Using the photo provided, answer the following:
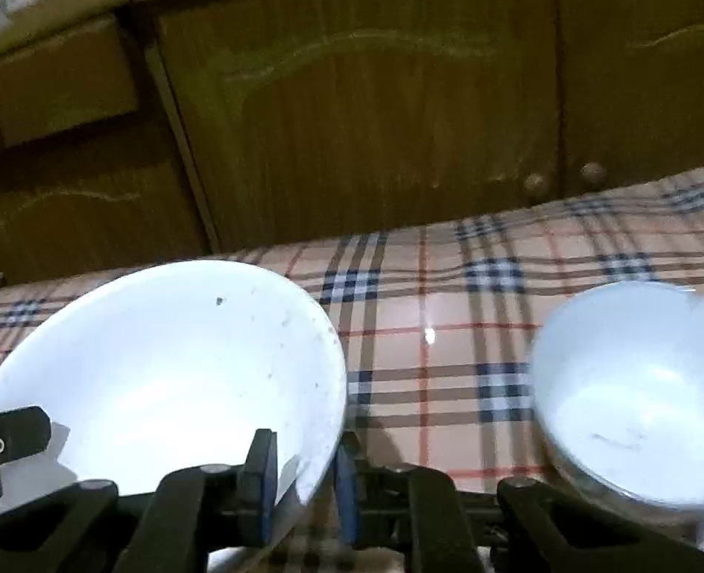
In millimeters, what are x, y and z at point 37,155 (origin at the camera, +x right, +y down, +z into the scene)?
(-369, -161, 561)

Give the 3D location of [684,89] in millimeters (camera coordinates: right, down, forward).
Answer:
(321, -189, 430)

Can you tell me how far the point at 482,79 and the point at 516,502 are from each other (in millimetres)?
450

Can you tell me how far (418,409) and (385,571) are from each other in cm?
9.6

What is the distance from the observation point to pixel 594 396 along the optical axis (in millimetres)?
256

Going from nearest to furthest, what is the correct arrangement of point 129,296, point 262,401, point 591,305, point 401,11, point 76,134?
point 262,401, point 129,296, point 591,305, point 401,11, point 76,134

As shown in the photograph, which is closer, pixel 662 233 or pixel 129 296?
pixel 129 296

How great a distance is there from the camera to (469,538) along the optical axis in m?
0.071

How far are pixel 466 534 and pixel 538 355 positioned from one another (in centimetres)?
17.1

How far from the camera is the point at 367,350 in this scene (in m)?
0.334

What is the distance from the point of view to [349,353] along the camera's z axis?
0.335 meters

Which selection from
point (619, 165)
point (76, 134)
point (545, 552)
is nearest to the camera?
point (545, 552)

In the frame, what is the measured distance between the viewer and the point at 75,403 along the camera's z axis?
0.639ft

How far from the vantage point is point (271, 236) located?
58.5 centimetres

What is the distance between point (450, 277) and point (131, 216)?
40.3 cm

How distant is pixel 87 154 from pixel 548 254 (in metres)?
0.489

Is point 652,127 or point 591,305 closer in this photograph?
point 591,305

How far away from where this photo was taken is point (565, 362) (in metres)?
0.241

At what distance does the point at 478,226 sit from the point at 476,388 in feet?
0.676

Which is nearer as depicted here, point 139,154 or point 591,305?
point 591,305

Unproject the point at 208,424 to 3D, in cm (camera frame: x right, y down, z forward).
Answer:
(-5.2, 5.1, 19.3)

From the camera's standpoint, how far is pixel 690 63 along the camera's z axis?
0.415 m

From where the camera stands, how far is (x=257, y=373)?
0.632 ft
